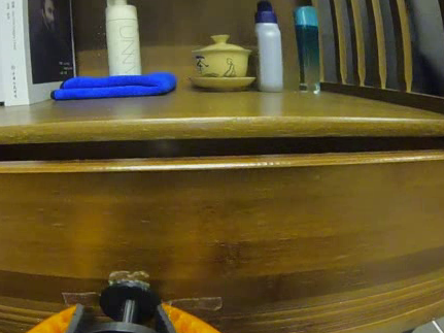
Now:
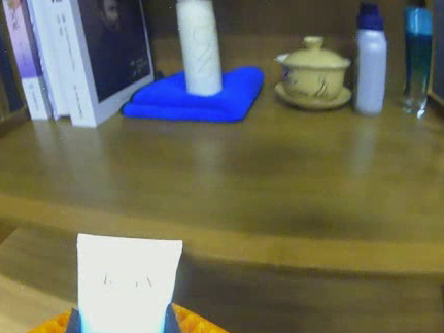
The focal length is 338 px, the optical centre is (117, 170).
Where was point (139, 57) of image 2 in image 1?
[66, 60]
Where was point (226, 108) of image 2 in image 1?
[149, 84]
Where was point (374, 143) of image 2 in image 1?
[285, 96]
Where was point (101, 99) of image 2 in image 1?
[35, 82]
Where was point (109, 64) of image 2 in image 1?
[42, 58]
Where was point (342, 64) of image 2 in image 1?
[245, 50]
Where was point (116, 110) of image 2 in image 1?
[47, 95]
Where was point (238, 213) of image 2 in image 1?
[192, 111]
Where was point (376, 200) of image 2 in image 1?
[303, 105]
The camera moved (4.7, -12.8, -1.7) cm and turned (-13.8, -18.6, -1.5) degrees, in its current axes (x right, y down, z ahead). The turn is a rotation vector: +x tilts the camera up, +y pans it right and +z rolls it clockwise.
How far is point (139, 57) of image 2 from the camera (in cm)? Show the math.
In image 1: (66, 60)
Lens distortion: too large to triangulate
Depth ≈ 44.3 cm
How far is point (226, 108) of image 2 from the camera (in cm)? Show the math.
In image 1: (149, 84)
Lens distortion: too large to triangulate
Depth ≈ 33.7 cm
